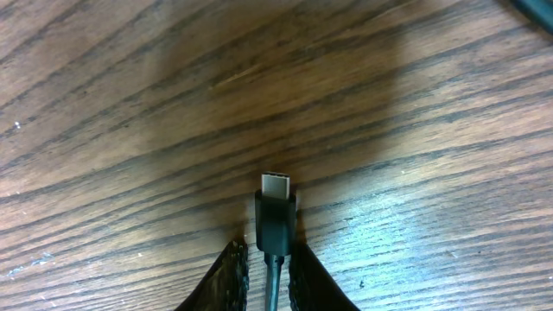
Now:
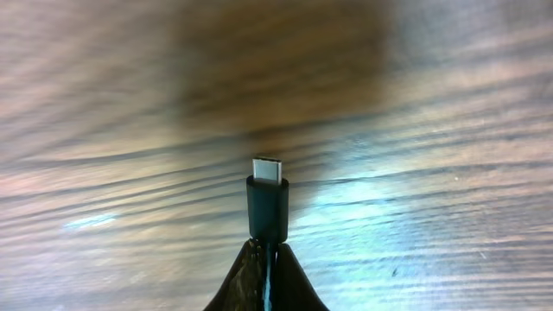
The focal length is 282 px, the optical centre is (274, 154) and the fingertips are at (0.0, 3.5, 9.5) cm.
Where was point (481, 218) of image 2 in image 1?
[441, 213]
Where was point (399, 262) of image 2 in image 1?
[364, 272]
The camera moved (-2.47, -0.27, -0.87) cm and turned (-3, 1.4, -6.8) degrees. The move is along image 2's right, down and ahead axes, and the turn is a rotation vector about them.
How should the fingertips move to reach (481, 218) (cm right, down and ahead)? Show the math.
Same point in image 1: (441, 213)
Lens distortion: small
Corrected for the turn = (441, 213) rotated by (3, -1.4, 6.8) degrees = (423, 215)
Disparity in x = 423 - 481 = -58 px
Pixels from centre = 423 - 274 = 149 px
Depth = (focal length × move right - pixels from centre × move ahead) / disparity = (282 × (-2.47) - 149 × (-0.87)) / (-58) = (-696.54 - (-129.63)) / (-58) = -566.91 / (-58) = 9.8 cm
Right of the camera = (x - centre x) × depth / focal length = (481 - 274) × 9.8 / 282 = 7.2 cm
Down from the camera = (y - centre y) × depth / focal length = (218 - 154) × 9.8 / 282 = 2.2 cm
From the fingertips = (right, down, depth) - fingertips = (7.2, 2.2, 9.8) - (0.0, 3.5, 9.5) = (7.2, -1.3, 0.3) cm
Between the fingers? no
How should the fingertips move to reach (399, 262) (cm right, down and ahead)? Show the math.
Same point in image 1: (364, 272)
Lens distortion: small
Corrected for the turn = (364, 272) rotated by (3, -1.4, 6.8) degrees = (341, 263)
Disparity in x = 341 - 399 = -58 px
Pixels from centre = 341 - 274 = 67 px
Depth = (focal length × move right - pixels from centre × move ahead) / disparity = (282 × (-2.47) - 67 × (-0.87)) / (-58) = (-696.54 - (-58.29)) / (-58) = -638.25 / (-58) = 11.0 cm
Right of the camera ≈ 5.0 cm
Down from the camera ≈ 4.3 cm
From the fingertips = (right, down, depth) - fingertips = (5.0, 4.3, 11.0) - (0.0, 3.5, 9.5) = (5.0, 0.8, 1.5) cm
Between the fingers? maybe
